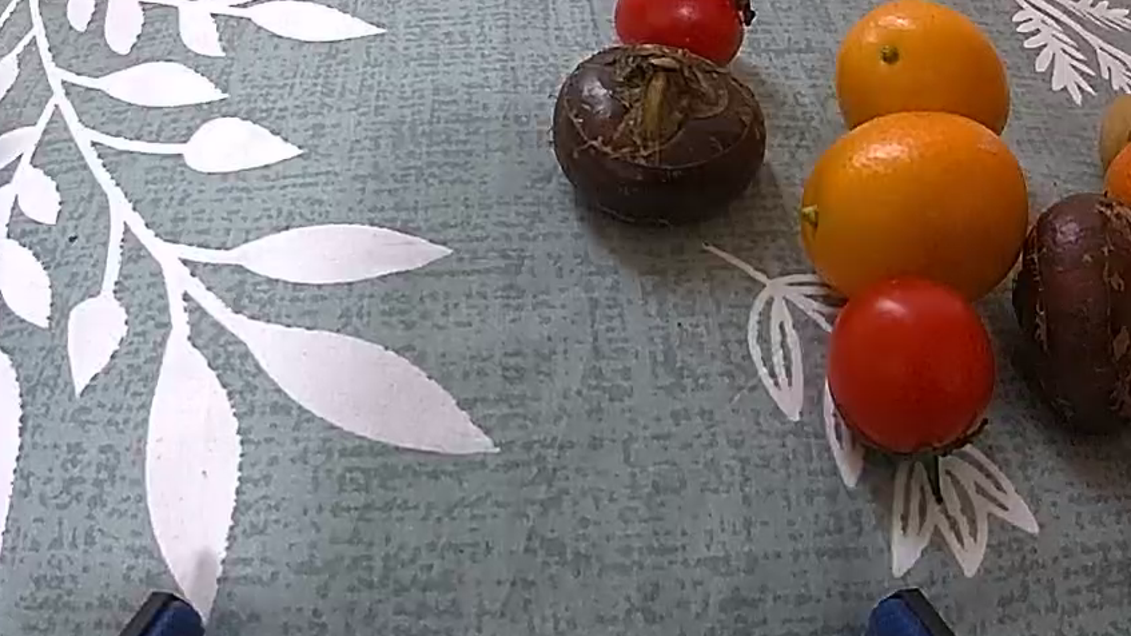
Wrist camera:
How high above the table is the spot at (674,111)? 20 mm.
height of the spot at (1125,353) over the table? 20 mm.
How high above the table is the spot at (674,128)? 19 mm.
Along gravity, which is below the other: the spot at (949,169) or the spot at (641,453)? The spot at (641,453).
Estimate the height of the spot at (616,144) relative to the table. 16 mm.
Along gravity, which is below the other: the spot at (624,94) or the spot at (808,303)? The spot at (808,303).
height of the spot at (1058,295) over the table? 24 mm.
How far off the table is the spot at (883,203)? 24 mm.
